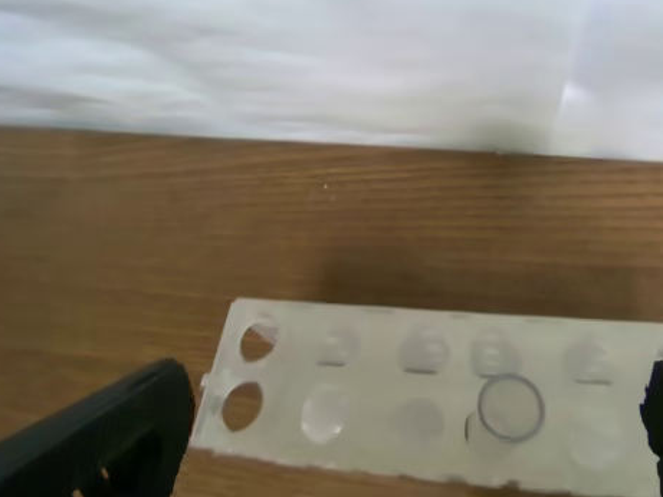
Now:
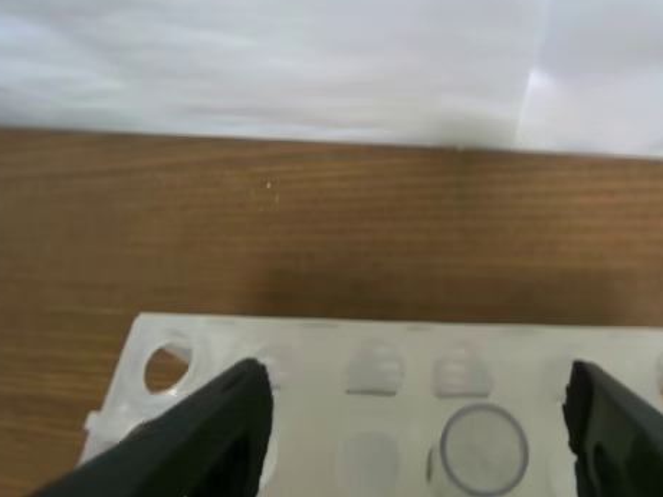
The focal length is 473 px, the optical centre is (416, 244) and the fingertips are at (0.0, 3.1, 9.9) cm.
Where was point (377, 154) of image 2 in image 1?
[424, 157]
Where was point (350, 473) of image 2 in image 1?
[402, 432]
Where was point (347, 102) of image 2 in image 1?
[397, 111]
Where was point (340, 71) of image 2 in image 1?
[392, 84]
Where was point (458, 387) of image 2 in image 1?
[493, 368]
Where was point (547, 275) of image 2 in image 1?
[575, 271]
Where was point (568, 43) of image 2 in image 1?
[600, 59]
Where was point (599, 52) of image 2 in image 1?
[628, 66]
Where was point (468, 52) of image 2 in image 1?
[507, 67]
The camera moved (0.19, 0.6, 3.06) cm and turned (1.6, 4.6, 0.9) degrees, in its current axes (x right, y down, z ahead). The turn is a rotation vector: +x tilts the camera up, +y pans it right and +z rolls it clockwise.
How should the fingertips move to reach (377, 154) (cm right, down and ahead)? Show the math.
Match in image 1: (424, 157)
Lens distortion: small
With the camera's turn undone = (424, 157) rotated by (-1.6, -4.6, -0.9) degrees = (385, 171)
Parallax in y = 171 − 154 = 17 px
Pixels from centre = 171 − 244 = -73 px
Depth = (focal length × move down − pixels from centre × move ahead) ÷ parallax = (473 × 0.6 − (-73) × 3.06) ÷ 17 = (283.8 − (-223.38)) ÷ 17 = 507.18 ÷ 17 = 29.8 cm
Right of the camera = (x − centre x) × depth ÷ focal length = (377 − 416) × 29.8 ÷ 473 = -2.5 cm
Down from the camera = (y − centre y) × depth ÷ focal length = (154 − 244) × 29.8 ÷ 473 = -5.7 cm
Offset = (right, down, depth) − fingertips = (-2.5, -5.7, 29.8) − (0.0, 3.1, 9.9) = (-2.5, -8.8, 19.9) cm
Between the fingers? no
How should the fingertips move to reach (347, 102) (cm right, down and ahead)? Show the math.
Match in image 1: (397, 111)
Lens distortion: small
With the camera's turn undone = (397, 111) rotated by (-1.6, -4.6, -0.9) degrees = (357, 125)
Parallax in y = 125 − 102 = 23 px
Pixels from centre = 125 − 244 = -119 px
Depth = (focal length × move down − pixels from centre × move ahead) ÷ parallax = (473 × 0.6 − (-119) × 3.06) ÷ 23 = (283.8 − (-364.14)) ÷ 23 = 647.94 ÷ 23 = 28.2 cm
Right of the camera = (x − centre x) × depth ÷ focal length = (347 − 416) × 28.2 ÷ 473 = -4.1 cm
Down from the camera = (y − centre y) × depth ÷ focal length = (102 − 244) × 28.2 ÷ 473 = -8.5 cm
Offset = (right, down, depth) − fingertips = (-4.1, -8.5, 28.2) − (0.0, 3.1, 9.9) = (-4.1, -11.6, 18.3) cm
Between the fingers? no
